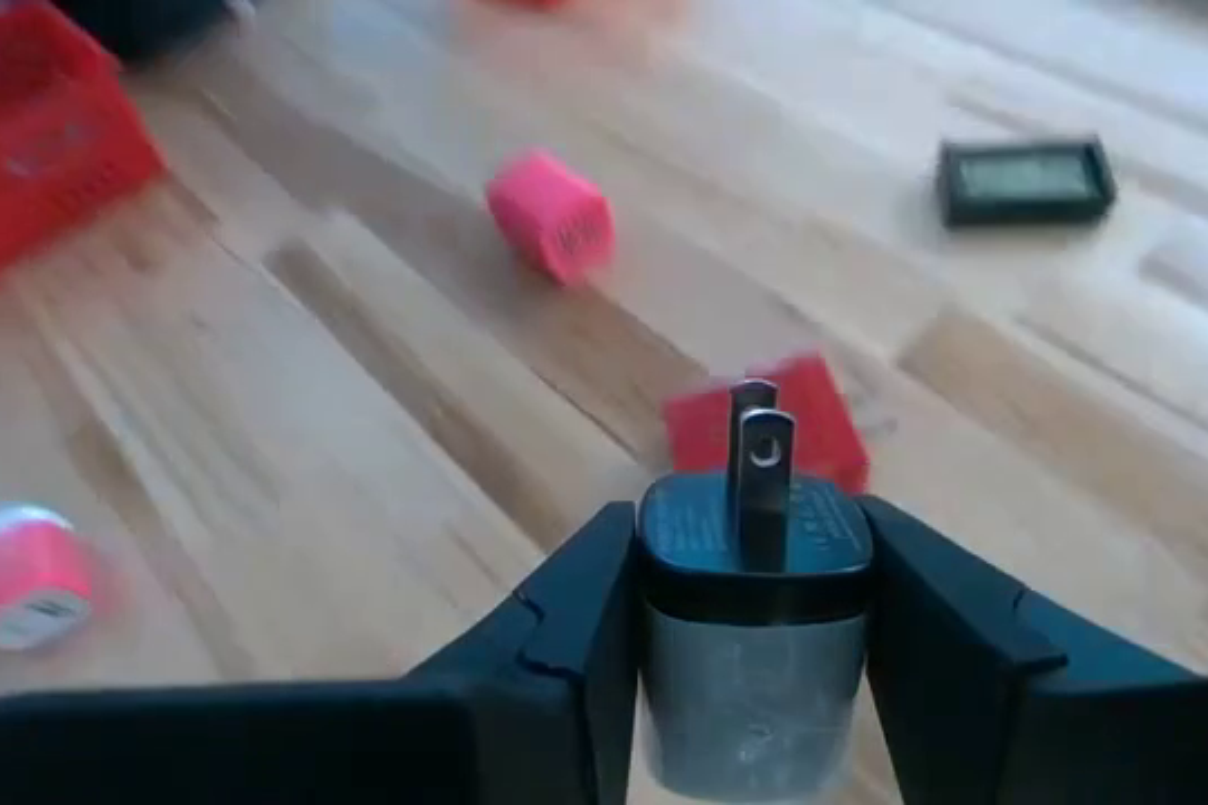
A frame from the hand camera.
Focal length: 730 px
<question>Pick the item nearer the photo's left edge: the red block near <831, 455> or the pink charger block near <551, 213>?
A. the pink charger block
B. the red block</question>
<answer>A. the pink charger block</answer>
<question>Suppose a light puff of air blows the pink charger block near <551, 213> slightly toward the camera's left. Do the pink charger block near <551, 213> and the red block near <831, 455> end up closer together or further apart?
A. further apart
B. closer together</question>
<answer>A. further apart</answer>
